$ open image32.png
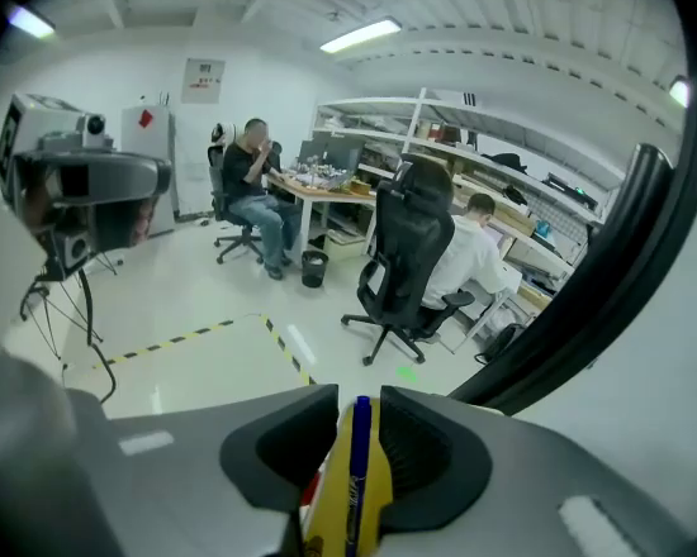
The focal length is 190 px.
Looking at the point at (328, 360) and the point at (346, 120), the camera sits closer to the point at (328, 360).
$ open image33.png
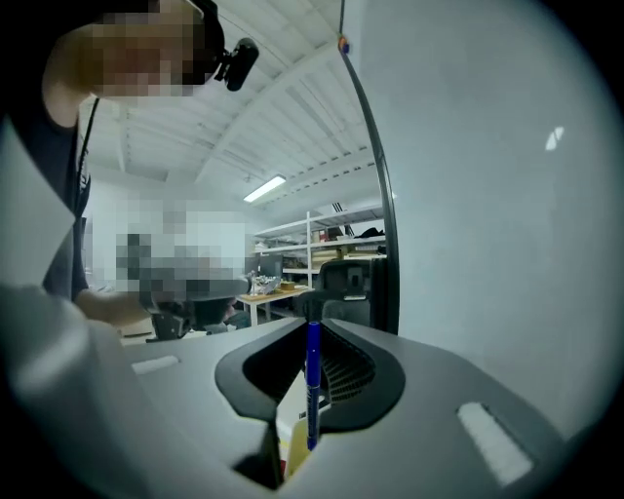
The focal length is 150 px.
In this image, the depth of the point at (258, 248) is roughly 3.250 meters.
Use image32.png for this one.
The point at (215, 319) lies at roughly 1.127 meters from the camera.
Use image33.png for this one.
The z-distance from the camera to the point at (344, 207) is 5.029 meters.
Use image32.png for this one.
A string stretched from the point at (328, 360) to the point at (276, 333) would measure 0.386 meters.
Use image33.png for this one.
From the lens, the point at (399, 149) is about 0.117 meters away.
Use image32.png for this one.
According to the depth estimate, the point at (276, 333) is 1.169 meters from the camera.
